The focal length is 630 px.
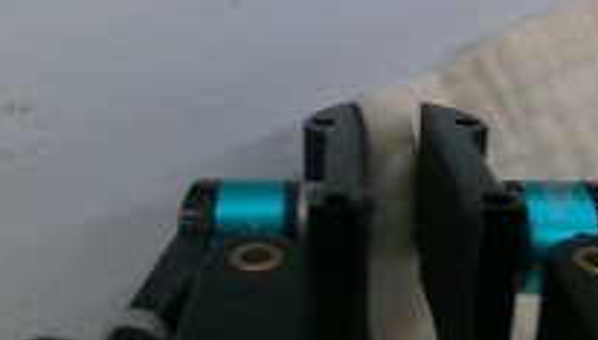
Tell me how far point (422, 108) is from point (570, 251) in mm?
37

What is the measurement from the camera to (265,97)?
4.64 inches

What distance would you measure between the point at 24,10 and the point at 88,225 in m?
0.04

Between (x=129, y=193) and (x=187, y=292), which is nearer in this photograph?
(x=187, y=292)

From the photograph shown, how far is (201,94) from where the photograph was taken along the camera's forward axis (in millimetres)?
116

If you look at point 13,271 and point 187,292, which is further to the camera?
point 13,271

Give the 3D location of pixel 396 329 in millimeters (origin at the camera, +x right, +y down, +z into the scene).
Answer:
(14, 23, 90)

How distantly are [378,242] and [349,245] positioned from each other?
0.069 feet

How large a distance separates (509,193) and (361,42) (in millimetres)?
59

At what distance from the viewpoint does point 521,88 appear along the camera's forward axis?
0.362 ft

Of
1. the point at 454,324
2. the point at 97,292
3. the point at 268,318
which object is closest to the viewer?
the point at 268,318

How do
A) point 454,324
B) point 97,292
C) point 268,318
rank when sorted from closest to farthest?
1. point 268,318
2. point 454,324
3. point 97,292

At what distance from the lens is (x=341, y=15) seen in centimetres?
12.8

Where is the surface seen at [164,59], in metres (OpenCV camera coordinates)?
(-0.025, -0.021, 0.118)

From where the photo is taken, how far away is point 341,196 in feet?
0.25

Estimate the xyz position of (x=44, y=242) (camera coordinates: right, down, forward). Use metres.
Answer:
(-0.040, 0.011, 0.102)

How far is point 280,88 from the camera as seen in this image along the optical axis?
11.9cm

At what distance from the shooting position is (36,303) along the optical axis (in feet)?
0.32

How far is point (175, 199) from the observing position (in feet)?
0.35

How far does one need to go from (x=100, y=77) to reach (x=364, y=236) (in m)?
0.06

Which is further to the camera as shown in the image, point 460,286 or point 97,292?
point 97,292

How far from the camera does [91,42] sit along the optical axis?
11.7 cm
